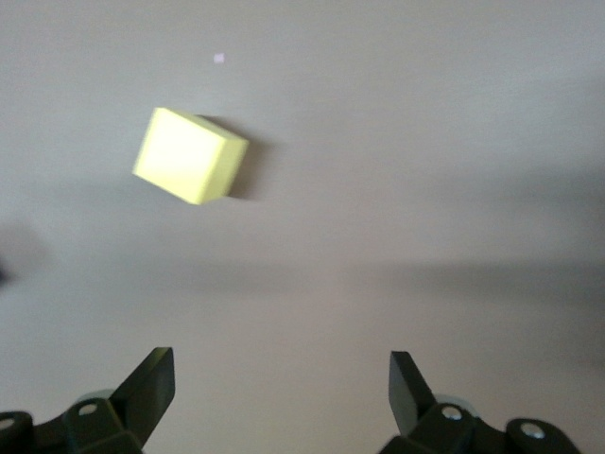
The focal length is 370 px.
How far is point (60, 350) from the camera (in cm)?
43.5
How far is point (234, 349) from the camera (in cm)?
39.3
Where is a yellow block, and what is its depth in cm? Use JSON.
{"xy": [190, 156], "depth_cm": 29.4}
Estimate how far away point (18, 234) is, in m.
0.412
